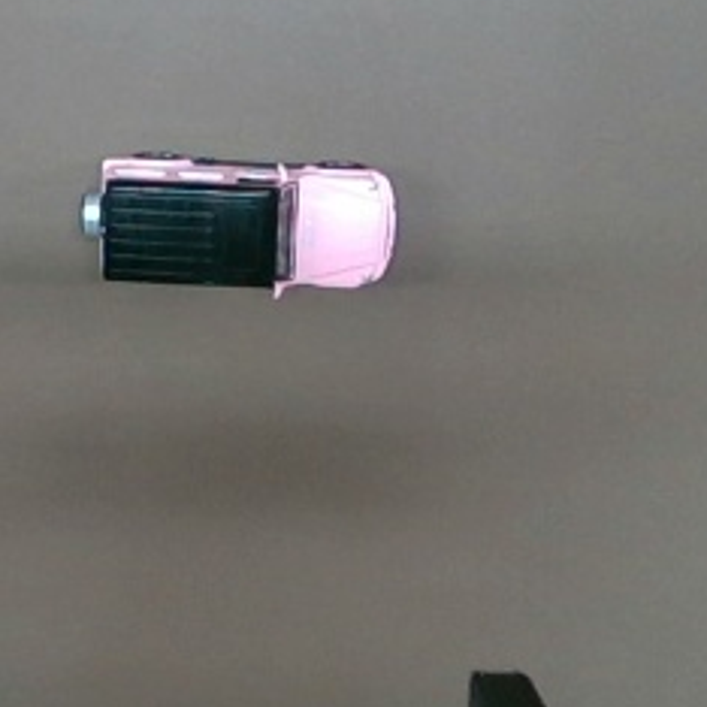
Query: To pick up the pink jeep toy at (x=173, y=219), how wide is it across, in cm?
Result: 5.1 centimeters
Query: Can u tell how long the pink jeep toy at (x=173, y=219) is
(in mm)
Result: 132 millimeters
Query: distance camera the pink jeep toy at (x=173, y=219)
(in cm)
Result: 47.3 centimeters
